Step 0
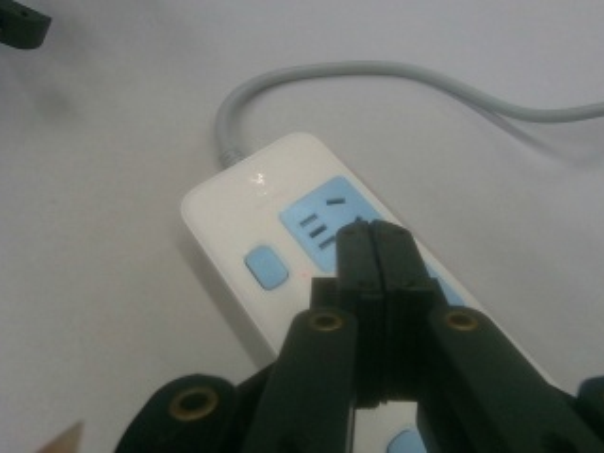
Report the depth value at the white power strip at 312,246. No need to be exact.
Around 16 cm.
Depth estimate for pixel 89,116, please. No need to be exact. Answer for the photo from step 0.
Around 23 cm.
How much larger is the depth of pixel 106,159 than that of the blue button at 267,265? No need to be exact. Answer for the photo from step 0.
Around 6 cm.
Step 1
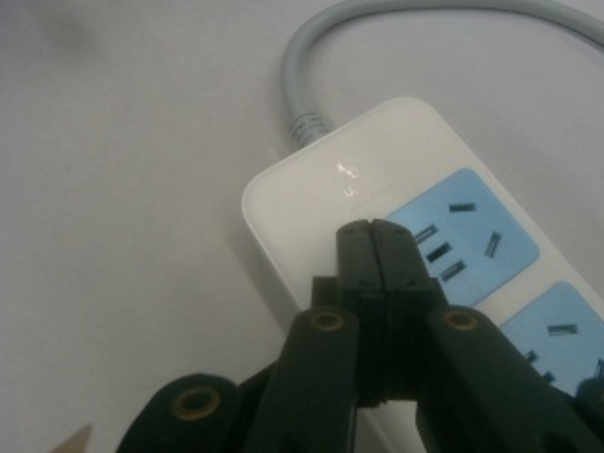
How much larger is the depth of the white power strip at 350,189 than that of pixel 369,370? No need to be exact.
Around 4 cm.
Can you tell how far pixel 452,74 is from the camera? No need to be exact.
Around 16 cm.
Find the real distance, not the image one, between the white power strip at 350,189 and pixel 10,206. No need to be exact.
Around 12 cm.
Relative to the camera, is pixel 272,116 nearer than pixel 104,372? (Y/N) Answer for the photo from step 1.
N.
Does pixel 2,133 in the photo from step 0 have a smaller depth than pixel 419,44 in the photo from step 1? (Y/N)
N.
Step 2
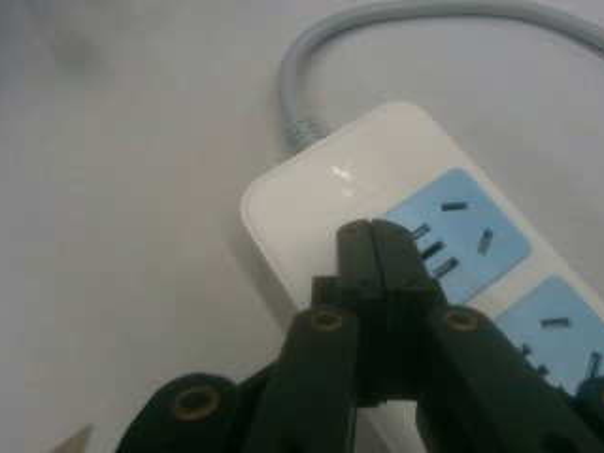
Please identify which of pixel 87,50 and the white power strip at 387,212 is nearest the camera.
The white power strip at 387,212.
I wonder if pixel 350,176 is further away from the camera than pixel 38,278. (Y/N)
N.
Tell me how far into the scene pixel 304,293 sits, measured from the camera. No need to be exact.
Around 12 cm.
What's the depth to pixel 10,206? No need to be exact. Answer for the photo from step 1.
Around 15 cm.
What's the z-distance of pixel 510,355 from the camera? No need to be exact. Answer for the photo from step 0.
Around 6 cm.
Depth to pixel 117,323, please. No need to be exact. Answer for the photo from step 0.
Around 18 cm.
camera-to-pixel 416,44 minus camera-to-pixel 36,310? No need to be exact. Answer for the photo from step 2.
Around 3 cm.
